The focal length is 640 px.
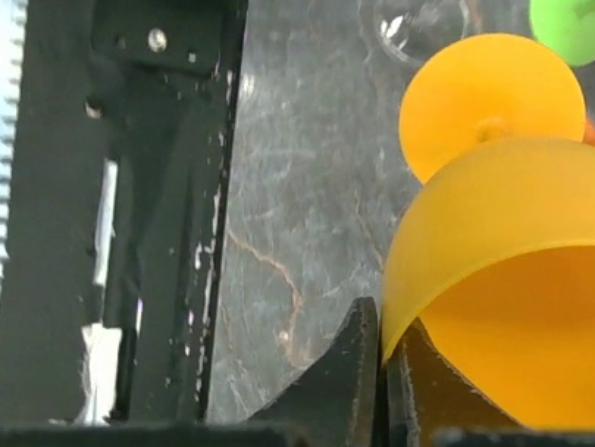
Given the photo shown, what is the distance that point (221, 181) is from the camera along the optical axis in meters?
0.40

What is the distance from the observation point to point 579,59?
44.4 cm

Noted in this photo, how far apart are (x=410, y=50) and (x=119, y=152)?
0.638 ft

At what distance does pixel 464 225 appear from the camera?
0.12 metres

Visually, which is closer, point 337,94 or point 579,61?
point 337,94

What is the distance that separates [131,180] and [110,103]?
1.75 inches

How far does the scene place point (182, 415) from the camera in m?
0.40

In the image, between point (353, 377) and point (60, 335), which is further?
point (60, 335)

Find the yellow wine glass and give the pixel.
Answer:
(594, 277)

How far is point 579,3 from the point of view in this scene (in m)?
0.44

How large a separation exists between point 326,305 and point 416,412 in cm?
33.6

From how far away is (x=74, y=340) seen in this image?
1.253 ft

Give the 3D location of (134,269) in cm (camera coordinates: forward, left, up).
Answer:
(38.8, 9.3, -2.7)

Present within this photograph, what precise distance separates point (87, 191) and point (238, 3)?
143mm

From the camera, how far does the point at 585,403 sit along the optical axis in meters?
0.15

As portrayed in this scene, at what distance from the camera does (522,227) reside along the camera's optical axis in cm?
10.5

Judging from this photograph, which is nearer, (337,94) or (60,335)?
(60,335)

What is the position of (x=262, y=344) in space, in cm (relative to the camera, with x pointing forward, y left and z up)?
(40.7, 2.1, -7.7)
